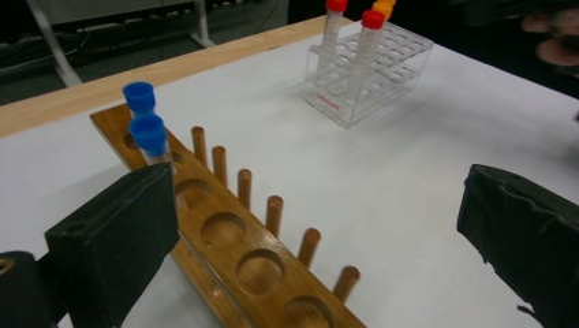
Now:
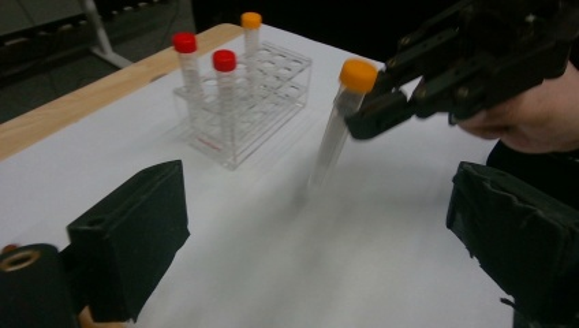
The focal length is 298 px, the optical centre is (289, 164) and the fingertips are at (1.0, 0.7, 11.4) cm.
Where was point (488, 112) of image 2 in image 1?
out of view
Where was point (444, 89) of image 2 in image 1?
out of view
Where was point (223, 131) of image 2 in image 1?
[347, 90]
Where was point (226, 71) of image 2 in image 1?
[373, 28]
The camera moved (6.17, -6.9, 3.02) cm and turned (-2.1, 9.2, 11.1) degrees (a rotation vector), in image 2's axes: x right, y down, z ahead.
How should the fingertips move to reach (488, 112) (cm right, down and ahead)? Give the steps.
In image 1: out of view, so can't triangulate
Estimated depth ≈ 19.0 cm
Right of the camera = (x − centre x) × depth ÷ focal length = (488 − 289) × 19.0 ÷ 298 = 12.7 cm
Down from the camera = (y − centre y) × depth ÷ focal length = (112 − 164) × 19.0 ÷ 298 = -3.3 cm
From the fingertips = (right, down, depth) − fingertips = (12.7, -3.3, 19.0) − (1.0, 0.7, 11.4) = (11.7, -4.0, 7.6) cm
If I closed now, would that point be between the fingertips? no
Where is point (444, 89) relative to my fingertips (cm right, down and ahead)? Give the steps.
In image 1: out of view, so can't triangulate
Estimated depth ≈ 16.8 cm
Right of the camera = (x − centre x) × depth ÷ focal length = (444 − 289) × 16.8 ÷ 298 = 8.7 cm
Down from the camera = (y − centre y) × depth ÷ focal length = (89 − 164) × 16.8 ÷ 298 = -4.2 cm
From the fingertips = (right, down, depth) − fingertips = (8.7, -4.2, 16.8) − (1.0, 0.7, 11.4) = (7.7, -4.9, 5.4) cm
If I closed now, would that point be between the fingertips? no
